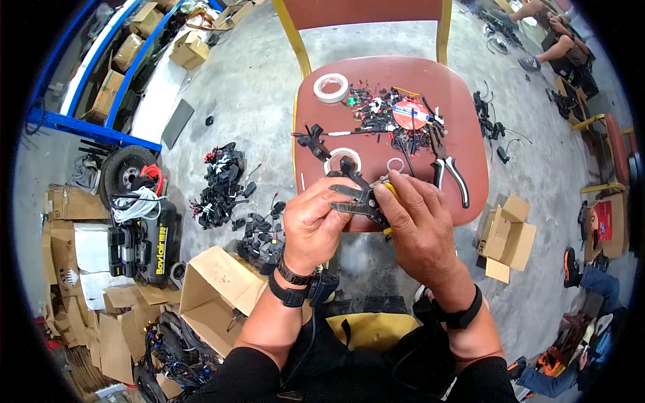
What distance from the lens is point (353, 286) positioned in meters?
0.794

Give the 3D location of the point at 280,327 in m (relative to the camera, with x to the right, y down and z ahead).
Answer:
(-0.073, 0.191, 0.277)

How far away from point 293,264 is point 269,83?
1.028 meters

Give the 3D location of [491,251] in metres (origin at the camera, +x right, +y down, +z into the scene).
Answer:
(0.714, 0.205, 0.674)

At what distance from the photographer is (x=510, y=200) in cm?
56.2

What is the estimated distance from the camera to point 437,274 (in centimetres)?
21.4

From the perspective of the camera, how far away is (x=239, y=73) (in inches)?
39.16

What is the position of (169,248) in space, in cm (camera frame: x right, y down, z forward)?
(-91.9, 25.2, 91.5)

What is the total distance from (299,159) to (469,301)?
380 millimetres

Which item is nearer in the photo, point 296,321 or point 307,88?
point 296,321

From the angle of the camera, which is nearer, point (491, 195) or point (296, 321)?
point (296, 321)

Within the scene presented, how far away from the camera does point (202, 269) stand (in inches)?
24.89

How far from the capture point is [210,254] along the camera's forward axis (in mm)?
702

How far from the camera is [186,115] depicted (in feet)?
3.504

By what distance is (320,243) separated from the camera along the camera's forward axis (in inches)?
9.06

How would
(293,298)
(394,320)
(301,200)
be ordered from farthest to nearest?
1. (394,320)
2. (293,298)
3. (301,200)

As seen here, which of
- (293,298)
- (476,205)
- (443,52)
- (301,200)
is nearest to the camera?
(301,200)

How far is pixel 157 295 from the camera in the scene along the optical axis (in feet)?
2.657

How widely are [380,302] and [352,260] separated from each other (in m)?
0.205

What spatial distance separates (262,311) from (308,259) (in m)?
0.134

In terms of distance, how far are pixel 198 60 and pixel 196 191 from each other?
1.076 m

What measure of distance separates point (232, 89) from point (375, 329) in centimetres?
134.6
